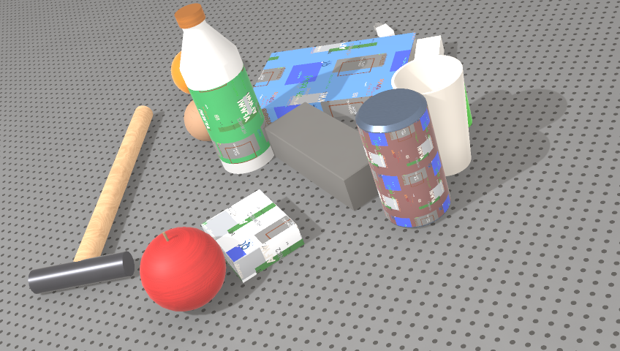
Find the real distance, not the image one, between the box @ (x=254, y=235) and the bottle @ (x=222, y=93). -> 171 millimetres.
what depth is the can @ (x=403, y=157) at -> 707 millimetres.
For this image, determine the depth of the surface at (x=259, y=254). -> 768 millimetres.
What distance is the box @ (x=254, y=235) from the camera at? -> 781 millimetres.
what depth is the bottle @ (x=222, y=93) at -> 859 millimetres.
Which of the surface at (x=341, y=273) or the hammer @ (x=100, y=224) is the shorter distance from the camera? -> The surface at (x=341, y=273).
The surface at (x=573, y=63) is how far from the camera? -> 899 millimetres.
